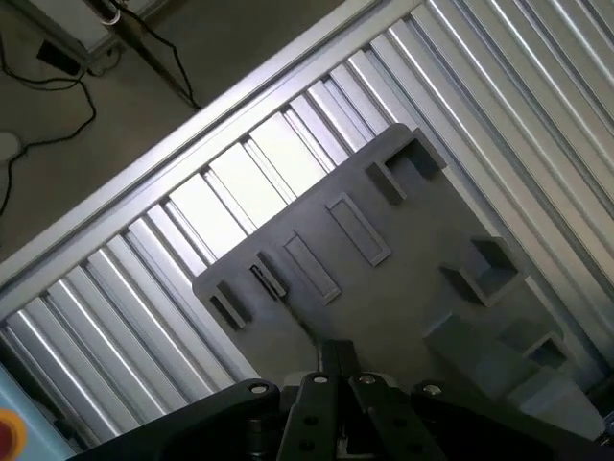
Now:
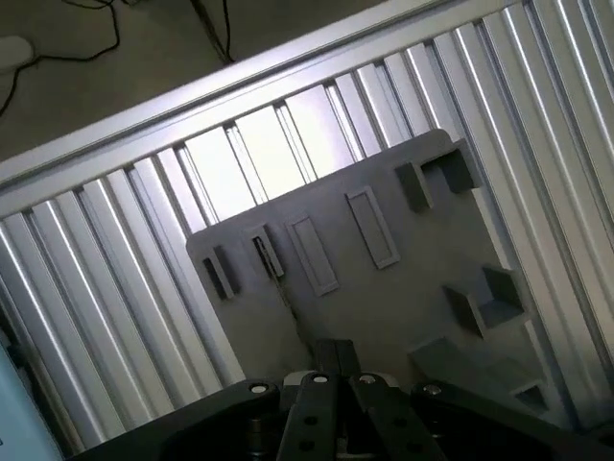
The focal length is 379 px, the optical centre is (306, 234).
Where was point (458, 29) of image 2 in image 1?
[390, 28]
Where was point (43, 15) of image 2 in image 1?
[22, 107]
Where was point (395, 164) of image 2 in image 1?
[364, 166]
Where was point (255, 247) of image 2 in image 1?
[254, 275]
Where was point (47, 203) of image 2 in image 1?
[60, 282]
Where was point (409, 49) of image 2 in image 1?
[350, 58]
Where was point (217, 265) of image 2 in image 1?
[223, 300]
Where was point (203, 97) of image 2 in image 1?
[175, 151]
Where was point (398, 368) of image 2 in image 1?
[417, 354]
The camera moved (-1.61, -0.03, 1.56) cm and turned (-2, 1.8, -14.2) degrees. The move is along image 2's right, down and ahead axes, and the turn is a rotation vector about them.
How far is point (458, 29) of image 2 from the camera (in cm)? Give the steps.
Match in image 1: (390, 28)
Lens distortion: small
Without the rotation = (390, 28) rotated by (2, -1.8, 14.2) degrees = (429, 38)
Disparity in x = 429 - 458 = -29 px
Pixels from centre = 429 - 306 = 123 px
Depth = (focal length · move right - pixels from centre · move ahead) / disparity = (379 · (-1.61) - 123 · 1.56) / (-29) = (-610.19 - 191.88) / (-29) = -802.07 / (-29) = 27.7 cm
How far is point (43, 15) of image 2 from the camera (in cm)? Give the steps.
Match in image 1: (22, 107)
Lens distortion: small
Without the rotation = (22, 107) rotated by (2, -1.8, 14.2) degrees = (42, 19)
Disparity in y = 19 - 15 = 4 px, too small to triangulate
Depth ≈ 106.0 cm
